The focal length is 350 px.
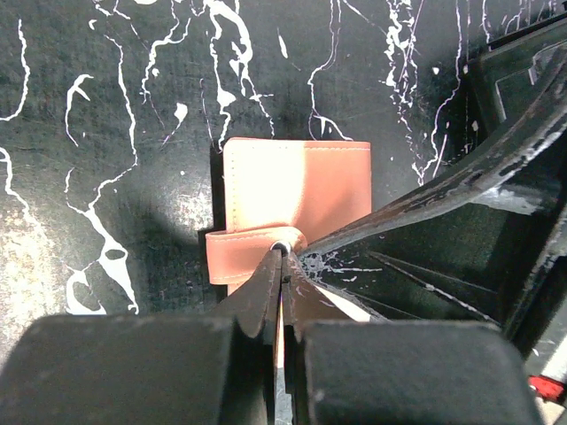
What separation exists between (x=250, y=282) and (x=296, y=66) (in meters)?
0.114

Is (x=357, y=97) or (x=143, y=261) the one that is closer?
(x=143, y=261)

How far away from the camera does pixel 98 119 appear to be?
5.31 inches

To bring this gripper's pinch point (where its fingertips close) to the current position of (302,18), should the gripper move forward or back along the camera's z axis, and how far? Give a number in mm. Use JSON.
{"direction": "forward", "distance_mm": 19}

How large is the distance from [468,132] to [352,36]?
10.3 cm

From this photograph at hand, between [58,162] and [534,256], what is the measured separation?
0.161m

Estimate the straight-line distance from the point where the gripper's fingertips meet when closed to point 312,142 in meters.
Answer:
0.054

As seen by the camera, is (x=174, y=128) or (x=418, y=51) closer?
(x=174, y=128)

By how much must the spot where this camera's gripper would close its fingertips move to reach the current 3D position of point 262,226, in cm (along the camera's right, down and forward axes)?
(-0.8, -1.5, 0.2)

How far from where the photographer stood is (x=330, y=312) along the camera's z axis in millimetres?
83

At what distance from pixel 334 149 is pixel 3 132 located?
12.9 cm

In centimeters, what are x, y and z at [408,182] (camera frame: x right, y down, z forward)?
(7.4, -2.0, 20.6)

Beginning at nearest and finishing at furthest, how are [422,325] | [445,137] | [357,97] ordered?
[422,325] → [357,97] → [445,137]

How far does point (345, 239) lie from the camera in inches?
5.22

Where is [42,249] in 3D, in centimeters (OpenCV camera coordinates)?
(-9.3, 1.3, 13.0)

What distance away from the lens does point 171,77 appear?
14.5 centimetres

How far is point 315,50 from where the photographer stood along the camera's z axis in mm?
173

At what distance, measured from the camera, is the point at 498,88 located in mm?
182

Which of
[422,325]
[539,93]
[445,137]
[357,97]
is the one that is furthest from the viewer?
[445,137]

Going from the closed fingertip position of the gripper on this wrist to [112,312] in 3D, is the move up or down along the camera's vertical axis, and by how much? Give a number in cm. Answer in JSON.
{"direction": "down", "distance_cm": 2.1}

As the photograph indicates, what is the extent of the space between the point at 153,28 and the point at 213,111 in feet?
0.131

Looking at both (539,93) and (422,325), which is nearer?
(422,325)

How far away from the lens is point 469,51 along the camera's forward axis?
21.9 cm

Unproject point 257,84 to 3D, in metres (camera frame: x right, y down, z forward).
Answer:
(-0.013, -0.062, 0.161)

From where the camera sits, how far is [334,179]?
0.530 ft

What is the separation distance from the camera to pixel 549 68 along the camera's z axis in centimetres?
10.2
